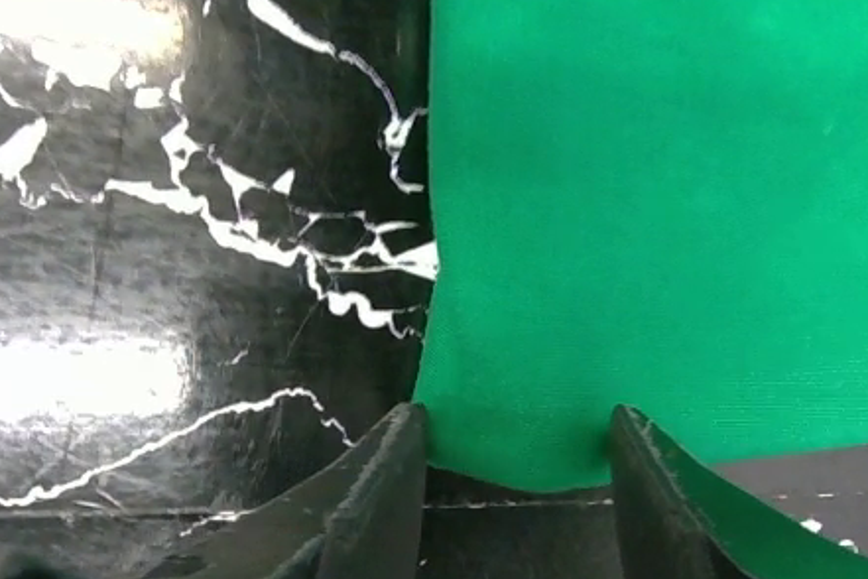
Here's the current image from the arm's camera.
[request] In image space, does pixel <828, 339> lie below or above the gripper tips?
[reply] Above.
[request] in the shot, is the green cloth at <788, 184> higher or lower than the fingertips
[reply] Higher.
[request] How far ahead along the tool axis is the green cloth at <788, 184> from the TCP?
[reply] About 57 millimetres.
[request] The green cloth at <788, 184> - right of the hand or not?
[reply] Yes.
